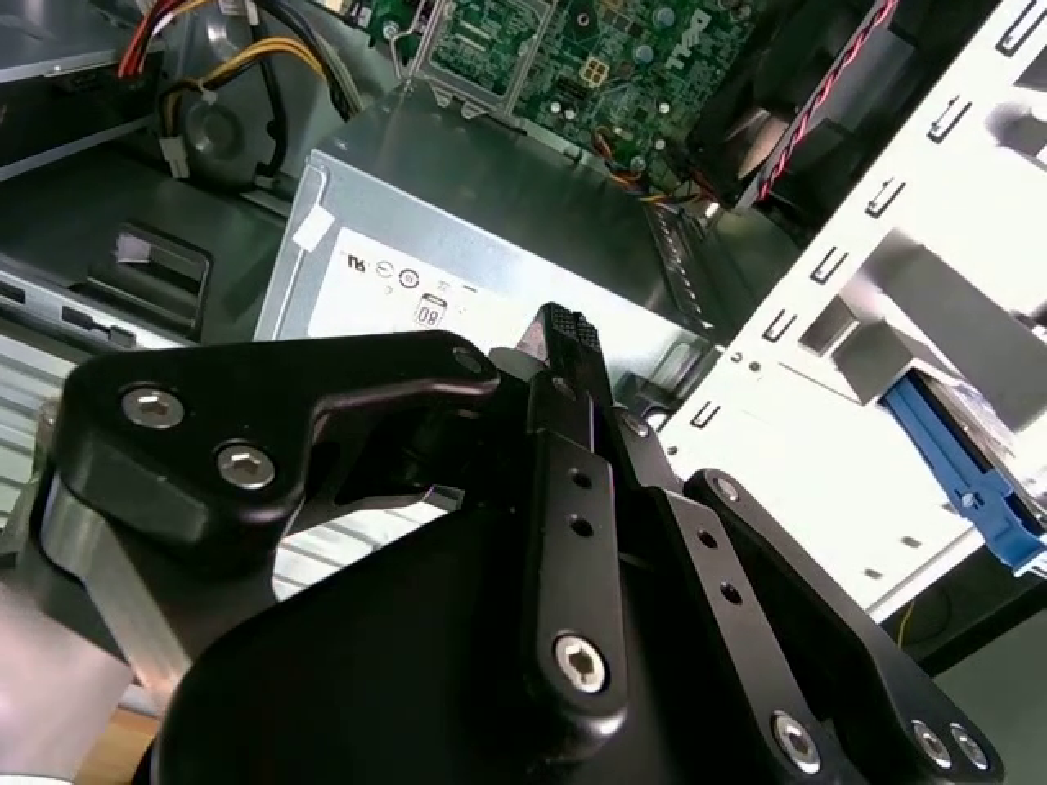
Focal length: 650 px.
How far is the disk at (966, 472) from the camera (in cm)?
28.9
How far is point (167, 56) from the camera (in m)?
0.306
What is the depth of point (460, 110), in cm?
28.7
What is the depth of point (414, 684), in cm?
6.3
